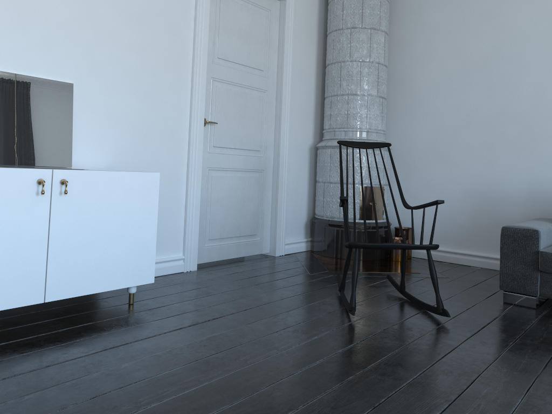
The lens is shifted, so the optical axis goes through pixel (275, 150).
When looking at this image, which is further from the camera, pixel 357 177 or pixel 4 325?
pixel 357 177

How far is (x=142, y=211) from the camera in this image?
101 inches

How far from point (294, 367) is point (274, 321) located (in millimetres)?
571

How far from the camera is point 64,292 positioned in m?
2.25

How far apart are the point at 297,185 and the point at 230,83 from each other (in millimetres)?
1230

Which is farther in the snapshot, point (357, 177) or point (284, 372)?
point (357, 177)

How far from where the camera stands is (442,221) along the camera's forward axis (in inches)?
173

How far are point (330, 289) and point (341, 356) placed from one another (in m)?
1.14

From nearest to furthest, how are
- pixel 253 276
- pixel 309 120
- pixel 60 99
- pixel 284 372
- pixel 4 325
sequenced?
pixel 284 372 < pixel 4 325 < pixel 60 99 < pixel 253 276 < pixel 309 120

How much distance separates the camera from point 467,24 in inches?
172

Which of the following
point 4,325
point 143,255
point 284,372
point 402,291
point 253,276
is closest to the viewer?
point 284,372

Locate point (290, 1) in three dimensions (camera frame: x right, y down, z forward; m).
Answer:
(0.14, -1.39, 4.43)

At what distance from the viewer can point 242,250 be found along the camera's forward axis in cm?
405

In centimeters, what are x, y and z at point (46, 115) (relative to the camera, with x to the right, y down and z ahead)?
(-131, -20, 271)

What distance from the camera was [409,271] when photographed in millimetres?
3841

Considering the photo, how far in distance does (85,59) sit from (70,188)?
100 centimetres

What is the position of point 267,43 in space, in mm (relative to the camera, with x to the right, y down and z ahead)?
(-76, -970, 4301)

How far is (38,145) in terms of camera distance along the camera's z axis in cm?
266

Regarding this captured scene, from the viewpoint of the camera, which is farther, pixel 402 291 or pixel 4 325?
pixel 402 291

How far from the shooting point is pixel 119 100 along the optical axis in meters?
3.09

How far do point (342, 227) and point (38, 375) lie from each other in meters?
2.97

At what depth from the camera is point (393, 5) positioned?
15.9ft

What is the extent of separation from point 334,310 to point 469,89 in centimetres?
263
